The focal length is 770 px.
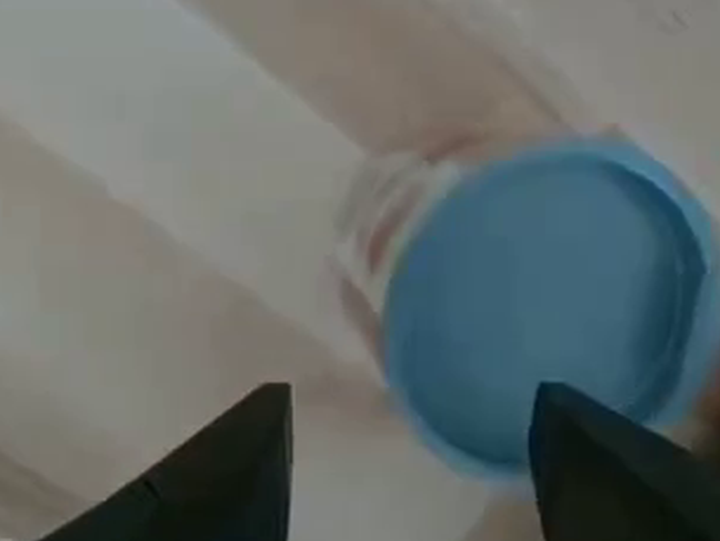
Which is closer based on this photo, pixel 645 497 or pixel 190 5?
pixel 645 497

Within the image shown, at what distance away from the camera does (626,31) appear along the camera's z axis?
0.617 ft

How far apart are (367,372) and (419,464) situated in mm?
31

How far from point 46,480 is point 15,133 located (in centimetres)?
8.3

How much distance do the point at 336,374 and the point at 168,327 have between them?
4.3 centimetres

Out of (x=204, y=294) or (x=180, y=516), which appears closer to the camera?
(x=180, y=516)

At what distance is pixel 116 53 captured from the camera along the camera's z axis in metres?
0.164

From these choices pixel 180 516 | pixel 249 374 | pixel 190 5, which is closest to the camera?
pixel 180 516

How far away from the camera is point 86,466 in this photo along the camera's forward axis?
0.597 ft

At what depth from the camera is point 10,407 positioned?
17.5cm

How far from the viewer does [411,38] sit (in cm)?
17.7

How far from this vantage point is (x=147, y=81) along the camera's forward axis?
0.166 metres

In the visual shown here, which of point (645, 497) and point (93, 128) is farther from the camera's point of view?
point (93, 128)

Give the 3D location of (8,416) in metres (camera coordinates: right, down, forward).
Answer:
(-0.083, 0.035, 0.175)

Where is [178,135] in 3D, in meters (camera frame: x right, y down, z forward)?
(-0.041, -0.030, 0.170)

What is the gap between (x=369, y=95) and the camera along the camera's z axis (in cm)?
17.8

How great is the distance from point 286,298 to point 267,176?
30 mm

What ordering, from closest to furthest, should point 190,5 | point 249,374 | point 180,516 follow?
1. point 180,516
2. point 190,5
3. point 249,374

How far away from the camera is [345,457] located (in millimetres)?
196

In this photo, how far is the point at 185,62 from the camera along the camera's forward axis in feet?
0.548

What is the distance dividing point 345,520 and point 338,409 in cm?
3.2

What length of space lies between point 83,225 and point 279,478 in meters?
0.103

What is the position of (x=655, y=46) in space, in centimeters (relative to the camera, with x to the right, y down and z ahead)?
(7.3, -5.6, 19.0)
